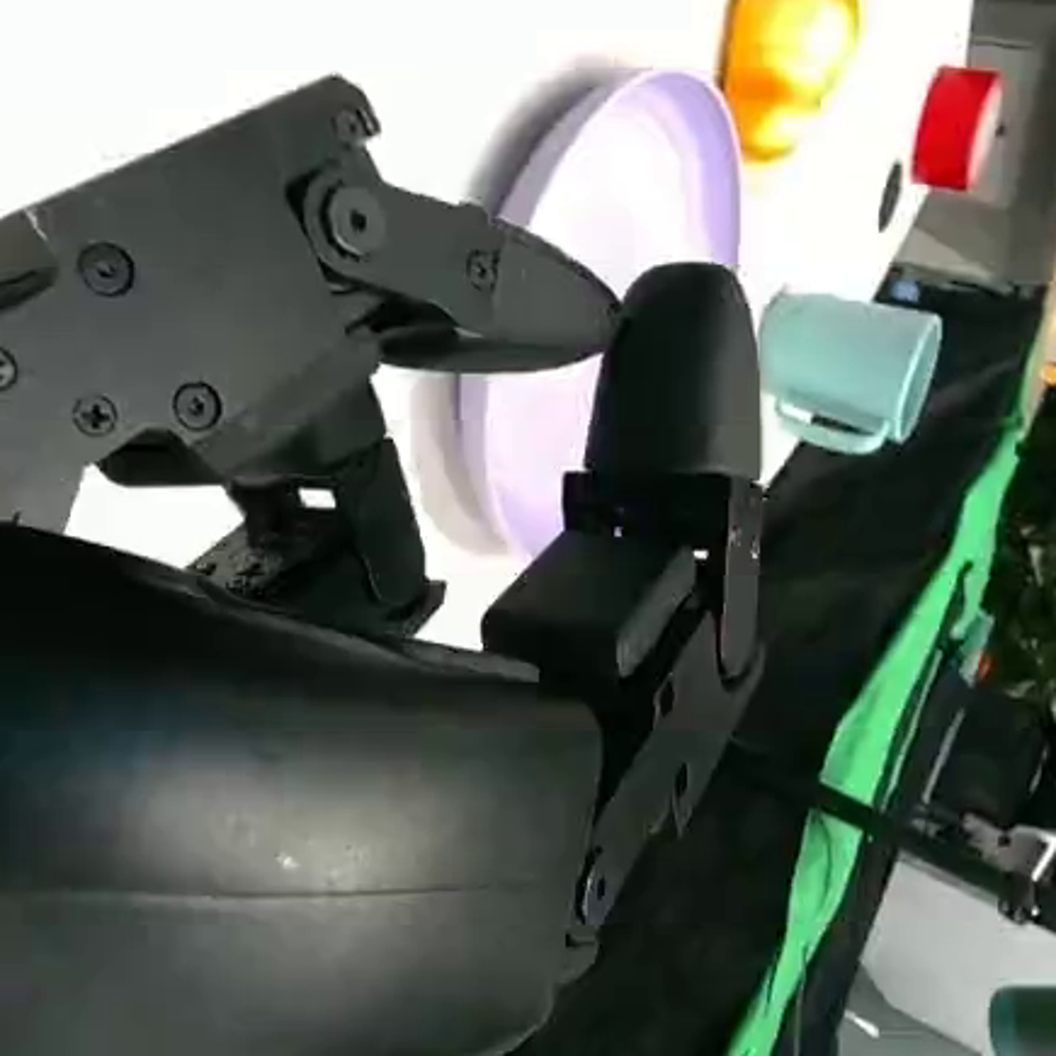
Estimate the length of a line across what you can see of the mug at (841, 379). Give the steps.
Physical size ≈ 9.2 cm
Edge pixels: (829, 449), (856, 301)
Apparent size = √((856 - 829)² + (449 - 301)²) = 150 px
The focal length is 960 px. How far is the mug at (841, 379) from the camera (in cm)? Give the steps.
Distance from the camera = focal length · physical size / apparent size = 960 · 9.2 / 150 = 58.9 cm
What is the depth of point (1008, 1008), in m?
1.29
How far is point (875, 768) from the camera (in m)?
1.02
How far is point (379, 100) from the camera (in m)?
0.26
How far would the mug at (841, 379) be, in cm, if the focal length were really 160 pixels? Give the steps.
Distance from the camera = focal length · physical size / apparent size = 160 · 9.2 / 150 = 9.8 cm
